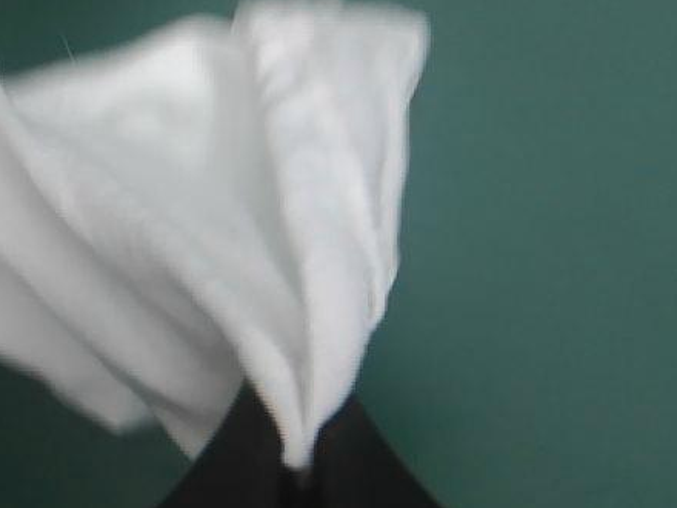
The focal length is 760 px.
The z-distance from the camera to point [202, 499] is 8.1 centimeters.
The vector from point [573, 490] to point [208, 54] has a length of 18.2 centimeters.
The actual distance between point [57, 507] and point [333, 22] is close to 18.1 centimeters.
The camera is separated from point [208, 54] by 24.5 centimeters.
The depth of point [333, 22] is 25.1 centimeters.
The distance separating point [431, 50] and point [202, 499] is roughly 20.0 centimeters.
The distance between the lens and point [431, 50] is 25.2 centimeters.
